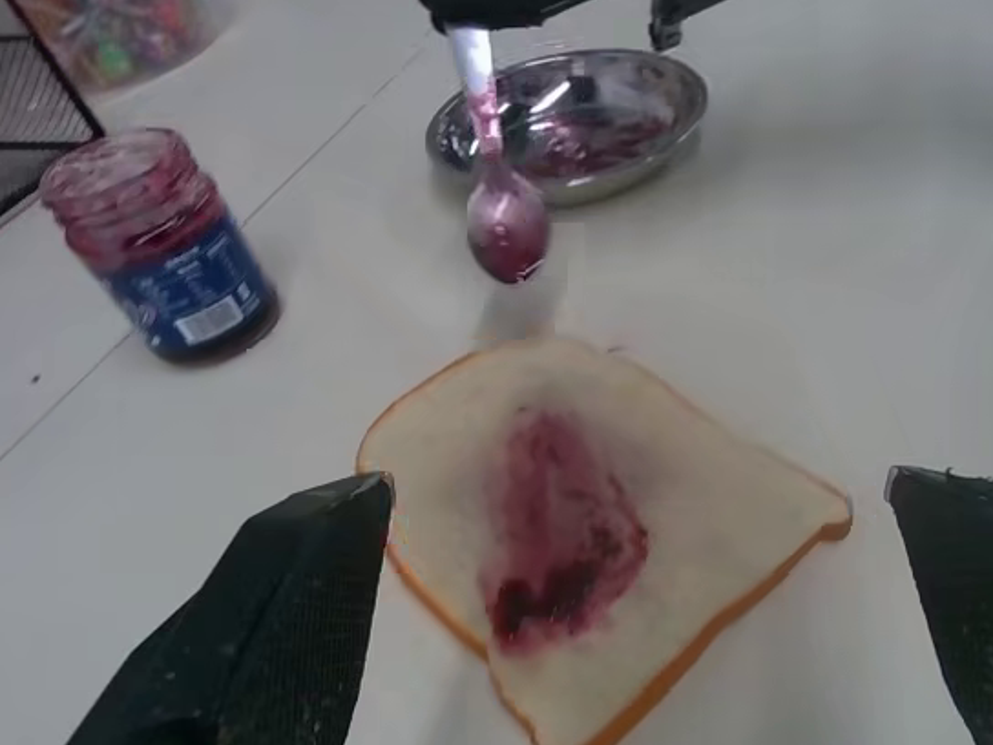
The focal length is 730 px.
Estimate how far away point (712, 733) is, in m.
0.180
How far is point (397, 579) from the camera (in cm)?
22.2
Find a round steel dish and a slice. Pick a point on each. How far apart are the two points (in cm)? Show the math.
Round steel dish: pixel (676, 137), depth ~ 33.0 cm
Slice: pixel (603, 557), depth ~ 20.6 cm
Difference across the image ~ 17.4 cm
Depth difference = 33.0 - 20.6 = 12.4 cm
Total distance = sqrt(difference across the image**2 + depth difference**2) = sqrt(17.4**2 + 12.4**2) = 21.4 cm
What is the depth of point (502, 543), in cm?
21.4
